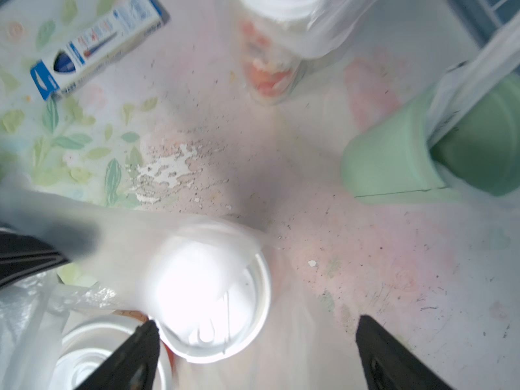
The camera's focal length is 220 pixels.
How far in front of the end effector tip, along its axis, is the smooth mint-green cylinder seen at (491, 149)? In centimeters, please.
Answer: 15.8 cm or so.
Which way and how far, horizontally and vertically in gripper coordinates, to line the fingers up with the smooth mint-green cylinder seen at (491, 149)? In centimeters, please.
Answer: You'd move 23.8 cm to the right and 3.4 cm up.
